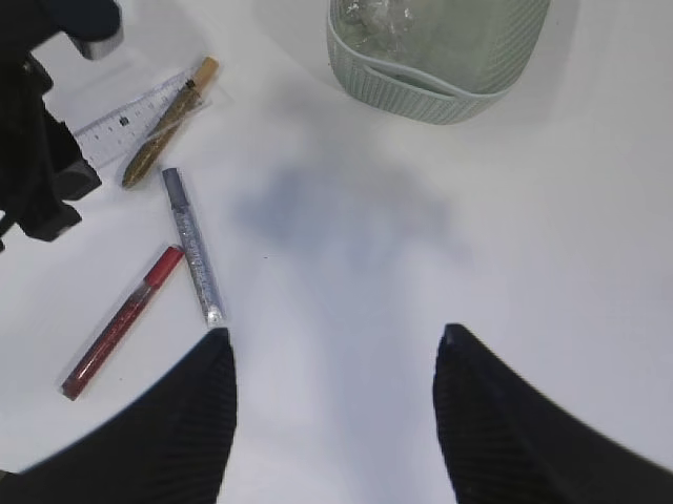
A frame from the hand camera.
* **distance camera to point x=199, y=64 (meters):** 0.44
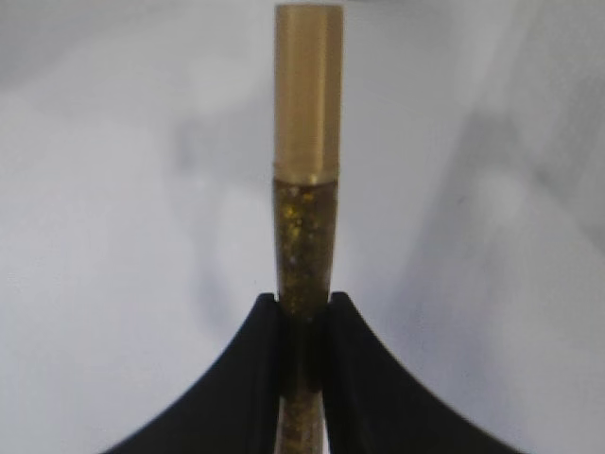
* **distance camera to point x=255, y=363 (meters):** 0.08
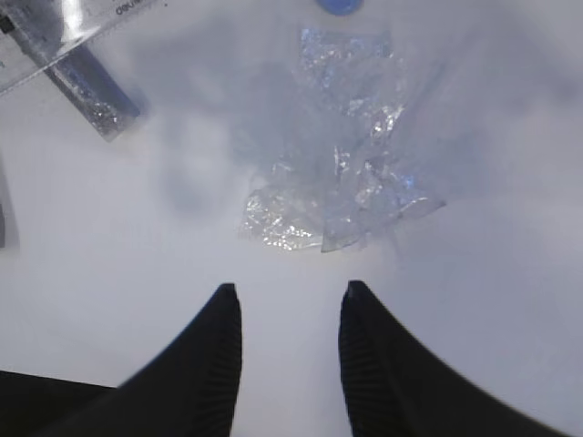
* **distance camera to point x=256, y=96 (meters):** 0.18
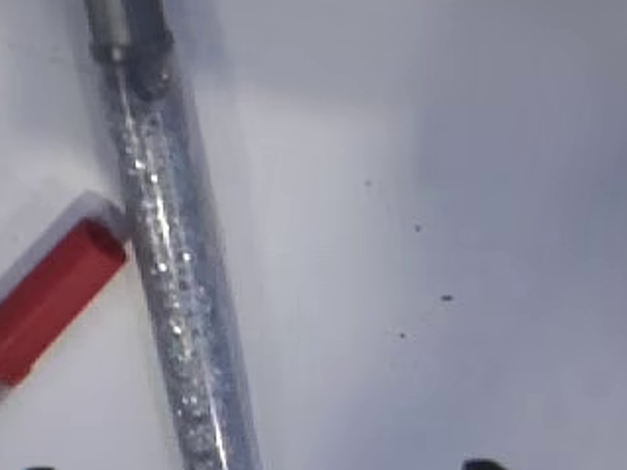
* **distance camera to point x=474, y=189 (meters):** 0.19
